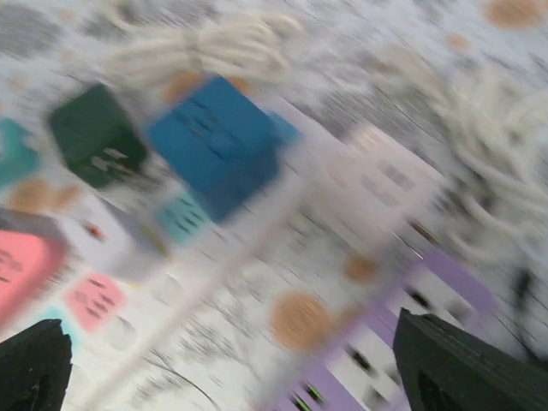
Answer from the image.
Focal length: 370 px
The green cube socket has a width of 2.2 in.
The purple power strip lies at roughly 8.0 in from the camera.
